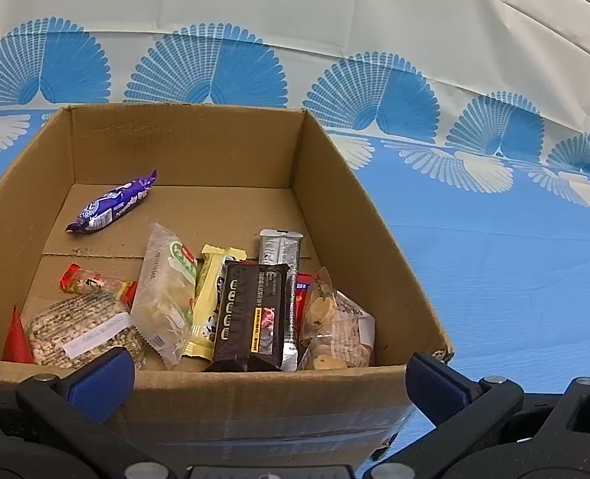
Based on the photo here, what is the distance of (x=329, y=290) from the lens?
10.85 inches

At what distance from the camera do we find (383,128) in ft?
2.457

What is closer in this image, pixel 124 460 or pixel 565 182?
pixel 124 460

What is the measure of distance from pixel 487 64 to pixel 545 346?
0.590 meters

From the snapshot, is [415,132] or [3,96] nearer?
[3,96]

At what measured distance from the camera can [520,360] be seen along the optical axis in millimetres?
360

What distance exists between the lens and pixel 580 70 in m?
0.763

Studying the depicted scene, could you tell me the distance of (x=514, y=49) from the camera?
0.717 m

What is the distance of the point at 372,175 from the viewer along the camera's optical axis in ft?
2.053

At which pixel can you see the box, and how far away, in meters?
[359, 194], 0.311 meters

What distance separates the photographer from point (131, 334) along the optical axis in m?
0.258

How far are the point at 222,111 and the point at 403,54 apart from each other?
1.409 ft

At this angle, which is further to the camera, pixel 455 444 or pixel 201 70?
pixel 201 70

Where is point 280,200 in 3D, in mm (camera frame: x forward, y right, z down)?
(476, -17, -44)

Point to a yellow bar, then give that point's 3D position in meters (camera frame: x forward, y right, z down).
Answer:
(214,300), at (0.310, -0.061, 0.046)

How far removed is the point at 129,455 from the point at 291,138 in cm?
43.4

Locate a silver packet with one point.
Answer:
(284, 255)

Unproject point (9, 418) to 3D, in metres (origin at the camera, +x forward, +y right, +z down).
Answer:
(0.071, -0.064, 0.040)

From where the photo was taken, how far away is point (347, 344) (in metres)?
0.251

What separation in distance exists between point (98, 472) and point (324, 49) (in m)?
0.721
